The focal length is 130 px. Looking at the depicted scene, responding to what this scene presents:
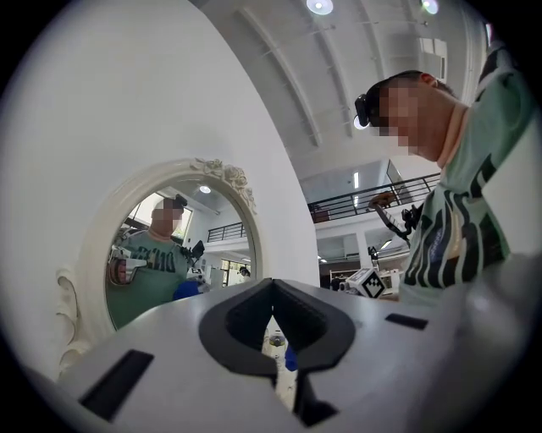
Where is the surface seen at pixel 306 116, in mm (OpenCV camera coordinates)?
(1209, -3573, 3757)

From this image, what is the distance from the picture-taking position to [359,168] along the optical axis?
4.751 m

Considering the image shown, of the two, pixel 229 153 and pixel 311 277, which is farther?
pixel 311 277

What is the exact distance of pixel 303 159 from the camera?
204.71 inches

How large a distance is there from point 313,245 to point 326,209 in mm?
2874

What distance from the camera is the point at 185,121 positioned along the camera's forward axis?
0.309 meters

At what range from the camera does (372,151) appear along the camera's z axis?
13.844 feet

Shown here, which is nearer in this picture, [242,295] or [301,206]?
[242,295]

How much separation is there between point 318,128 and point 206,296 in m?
5.630

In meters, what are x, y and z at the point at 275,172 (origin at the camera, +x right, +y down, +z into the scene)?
(0.028, -0.341, 0.937)

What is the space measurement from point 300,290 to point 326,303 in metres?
0.022

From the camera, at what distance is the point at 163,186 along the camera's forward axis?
23.8cm

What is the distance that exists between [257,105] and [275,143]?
0.423 meters

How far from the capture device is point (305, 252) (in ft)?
3.833

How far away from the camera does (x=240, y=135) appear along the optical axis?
593mm

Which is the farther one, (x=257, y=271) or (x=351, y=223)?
(x=351, y=223)

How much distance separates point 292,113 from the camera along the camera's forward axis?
3701mm

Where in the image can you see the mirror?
(182, 254)
